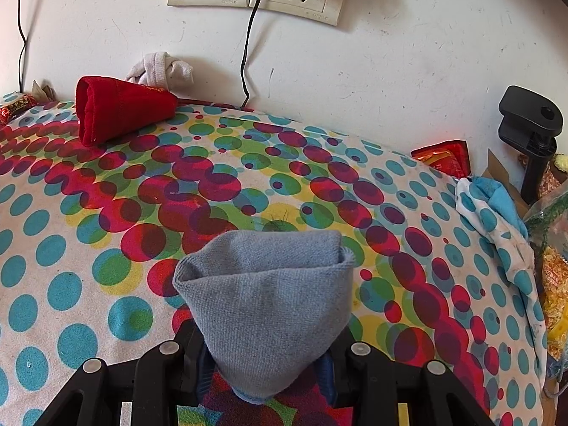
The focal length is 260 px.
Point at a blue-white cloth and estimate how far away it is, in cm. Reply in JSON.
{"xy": [268, 300], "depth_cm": 6.7}
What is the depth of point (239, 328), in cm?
6.8
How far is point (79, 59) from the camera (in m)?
0.218
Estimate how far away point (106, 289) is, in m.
0.121
